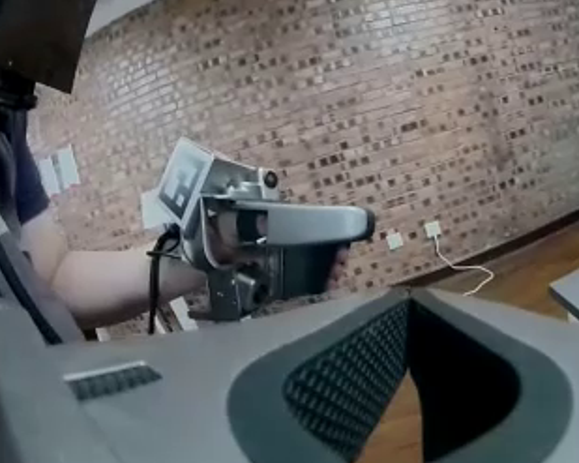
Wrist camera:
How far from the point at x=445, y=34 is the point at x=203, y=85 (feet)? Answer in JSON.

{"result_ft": 5.0}

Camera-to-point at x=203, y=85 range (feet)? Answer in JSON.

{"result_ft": 5.5}

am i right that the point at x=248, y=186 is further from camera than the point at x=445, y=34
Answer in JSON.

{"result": false}

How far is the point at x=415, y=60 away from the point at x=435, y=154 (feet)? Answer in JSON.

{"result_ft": 1.9}

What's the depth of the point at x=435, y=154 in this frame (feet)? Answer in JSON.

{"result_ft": 4.8}

